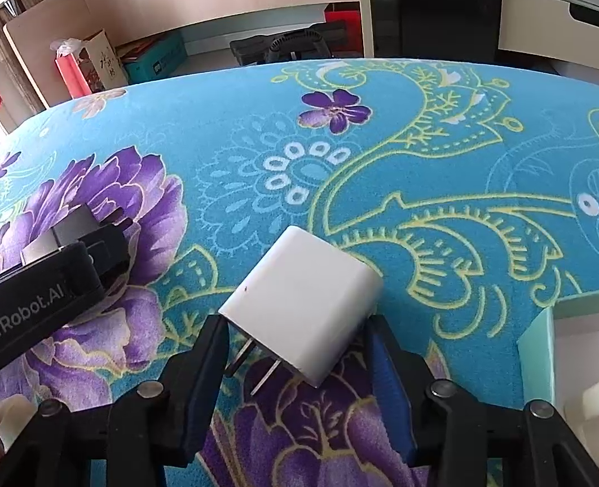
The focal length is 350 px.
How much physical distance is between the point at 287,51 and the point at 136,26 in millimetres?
842

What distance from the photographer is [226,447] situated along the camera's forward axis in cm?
10.5

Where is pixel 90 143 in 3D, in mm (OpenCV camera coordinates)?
(-176, -84, 245)

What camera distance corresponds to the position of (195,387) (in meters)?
0.078

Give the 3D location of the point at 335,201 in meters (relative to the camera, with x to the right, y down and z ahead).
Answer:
(0.017, -0.019, 0.158)

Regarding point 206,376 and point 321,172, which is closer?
point 206,376

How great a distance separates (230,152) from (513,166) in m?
0.157

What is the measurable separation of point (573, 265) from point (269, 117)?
0.187 m

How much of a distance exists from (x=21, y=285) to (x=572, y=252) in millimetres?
206

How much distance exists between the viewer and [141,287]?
151 mm

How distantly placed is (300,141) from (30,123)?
38.1 cm

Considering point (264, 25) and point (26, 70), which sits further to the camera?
point (264, 25)

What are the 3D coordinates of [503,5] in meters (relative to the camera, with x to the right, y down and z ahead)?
(0.636, -0.725, 0.739)

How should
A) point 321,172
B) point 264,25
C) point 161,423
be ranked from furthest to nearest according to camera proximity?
point 264,25
point 321,172
point 161,423

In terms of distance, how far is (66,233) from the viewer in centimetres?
14.7

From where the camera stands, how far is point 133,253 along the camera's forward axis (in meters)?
0.165

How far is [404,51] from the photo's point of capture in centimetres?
95.0

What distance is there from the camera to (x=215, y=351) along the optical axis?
0.097m

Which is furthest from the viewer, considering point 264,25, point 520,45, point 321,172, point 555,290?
point 264,25

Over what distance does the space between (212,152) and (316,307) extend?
0.131 meters

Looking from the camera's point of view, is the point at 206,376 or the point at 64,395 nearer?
the point at 206,376

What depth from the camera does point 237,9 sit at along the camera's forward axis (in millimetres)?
1078

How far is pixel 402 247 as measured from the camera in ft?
0.456
